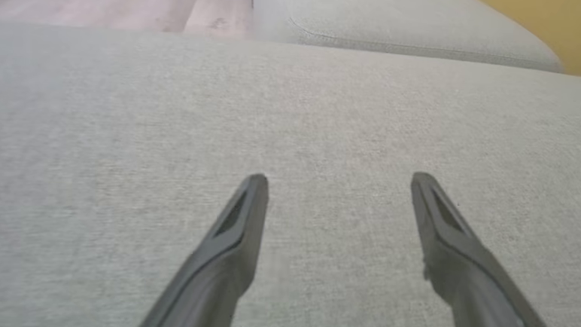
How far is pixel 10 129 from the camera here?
21.7cm

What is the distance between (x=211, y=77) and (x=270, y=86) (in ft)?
0.150

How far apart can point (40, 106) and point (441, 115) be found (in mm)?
268

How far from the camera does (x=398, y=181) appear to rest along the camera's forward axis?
0.682ft

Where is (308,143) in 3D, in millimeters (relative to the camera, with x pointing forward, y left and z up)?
(228, -12, 12)

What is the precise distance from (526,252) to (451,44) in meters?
0.504

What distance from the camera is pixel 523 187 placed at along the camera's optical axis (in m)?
0.214

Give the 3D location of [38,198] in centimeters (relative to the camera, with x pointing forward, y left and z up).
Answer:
(18.0, 11.4, -1.6)

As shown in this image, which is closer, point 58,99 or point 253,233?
point 253,233

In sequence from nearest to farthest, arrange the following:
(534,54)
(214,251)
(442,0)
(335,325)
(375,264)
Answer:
1. (214,251)
2. (335,325)
3. (375,264)
4. (534,54)
5. (442,0)

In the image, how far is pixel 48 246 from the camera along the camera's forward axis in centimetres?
16.1

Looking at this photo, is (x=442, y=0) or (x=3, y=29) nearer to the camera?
(x=3, y=29)

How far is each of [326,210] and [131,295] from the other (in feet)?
0.300

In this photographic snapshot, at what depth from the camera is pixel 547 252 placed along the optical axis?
0.177 metres

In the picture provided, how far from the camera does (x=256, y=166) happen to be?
0.208 metres

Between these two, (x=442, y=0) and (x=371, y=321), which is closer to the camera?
(x=371, y=321)

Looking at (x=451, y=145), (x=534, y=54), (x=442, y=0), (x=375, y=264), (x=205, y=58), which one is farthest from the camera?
(x=442, y=0)

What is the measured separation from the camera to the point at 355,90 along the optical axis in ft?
0.952

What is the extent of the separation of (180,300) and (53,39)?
339mm

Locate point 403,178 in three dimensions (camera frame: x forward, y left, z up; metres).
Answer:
(0.209, -0.066, -0.009)

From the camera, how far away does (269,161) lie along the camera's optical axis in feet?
0.694

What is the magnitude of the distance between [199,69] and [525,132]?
10.23 inches

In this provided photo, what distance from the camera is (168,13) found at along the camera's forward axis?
153.4 cm
